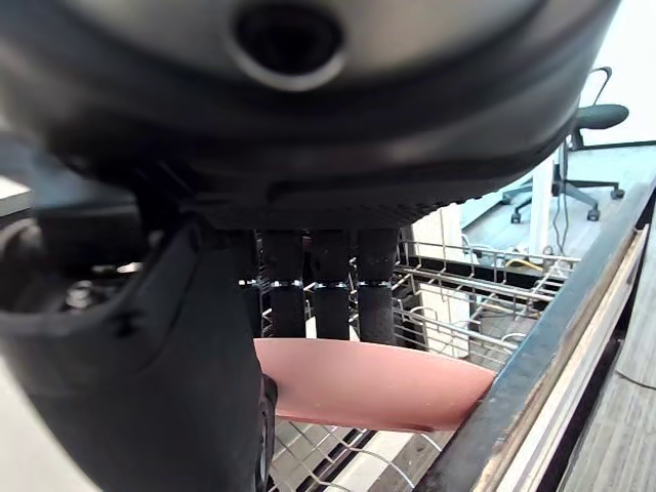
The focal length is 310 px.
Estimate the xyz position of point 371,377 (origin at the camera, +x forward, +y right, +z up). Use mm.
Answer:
(122, 18, -47)

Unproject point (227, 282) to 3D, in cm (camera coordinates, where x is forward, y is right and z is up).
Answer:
(6.3, -2.0, -0.5)

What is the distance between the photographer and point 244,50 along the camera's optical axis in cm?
4.3

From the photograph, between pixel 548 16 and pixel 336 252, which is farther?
pixel 336 252

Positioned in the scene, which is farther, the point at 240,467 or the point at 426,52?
the point at 240,467

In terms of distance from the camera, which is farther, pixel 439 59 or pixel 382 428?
pixel 382 428

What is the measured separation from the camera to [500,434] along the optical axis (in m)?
0.12

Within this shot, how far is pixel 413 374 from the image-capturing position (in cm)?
12.5

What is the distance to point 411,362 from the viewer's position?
0.409 feet

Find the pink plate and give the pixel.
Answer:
(382, 382)

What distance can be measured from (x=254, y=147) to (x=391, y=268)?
8.9 cm

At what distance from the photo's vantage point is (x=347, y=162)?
57mm

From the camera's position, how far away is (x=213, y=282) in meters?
0.06

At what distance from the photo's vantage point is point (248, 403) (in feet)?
0.24

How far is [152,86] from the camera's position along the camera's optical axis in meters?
0.04

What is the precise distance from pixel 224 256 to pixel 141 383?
26 millimetres

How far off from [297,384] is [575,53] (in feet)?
0.38

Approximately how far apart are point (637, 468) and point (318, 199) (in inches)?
37.25
